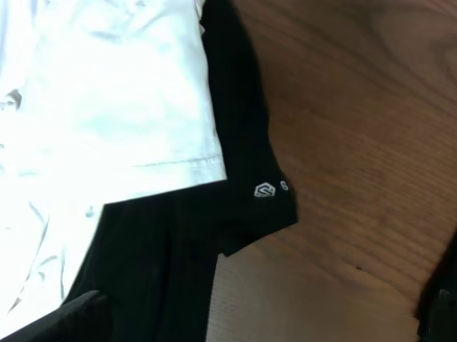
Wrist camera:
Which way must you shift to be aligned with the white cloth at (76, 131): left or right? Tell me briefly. Relative to the end effector, the white cloth at (76, 131) falls on the left.
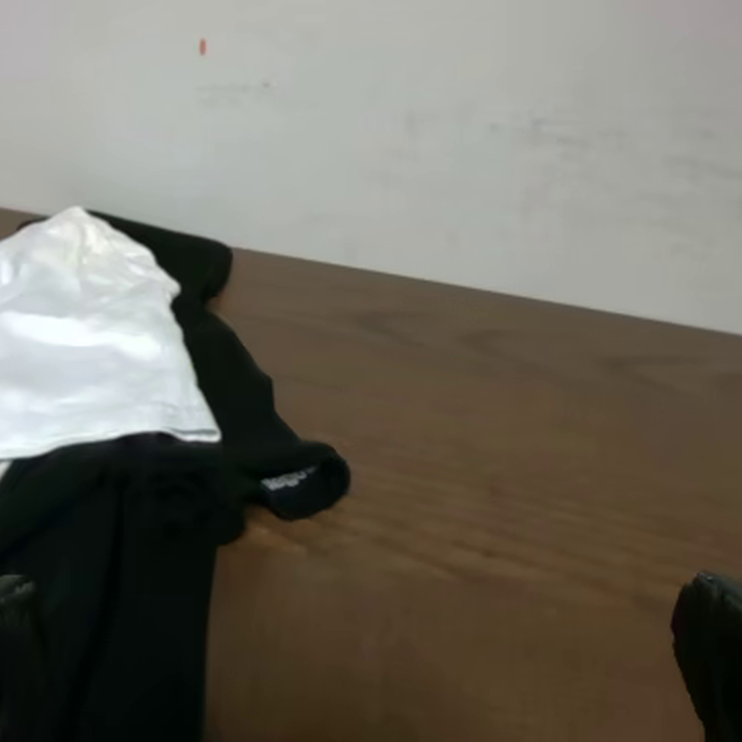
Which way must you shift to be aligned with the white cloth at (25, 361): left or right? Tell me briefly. Relative to the end effector, the white cloth at (25, 361) falls on the left.
